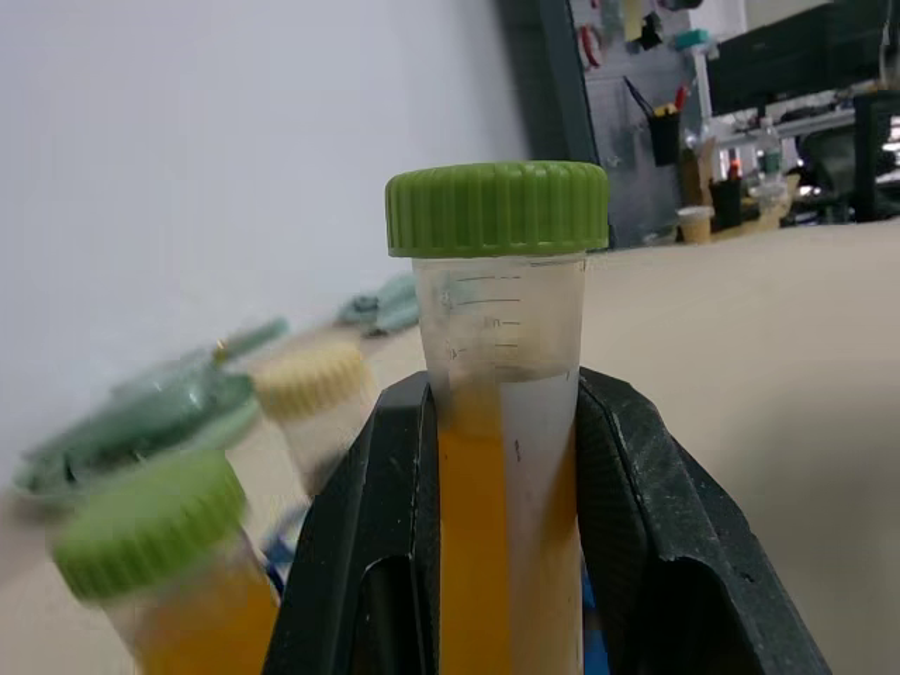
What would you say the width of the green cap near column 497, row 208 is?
1.2 cm
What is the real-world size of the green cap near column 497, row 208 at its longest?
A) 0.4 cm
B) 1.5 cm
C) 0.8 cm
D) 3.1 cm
D
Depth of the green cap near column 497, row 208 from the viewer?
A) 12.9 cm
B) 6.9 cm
B
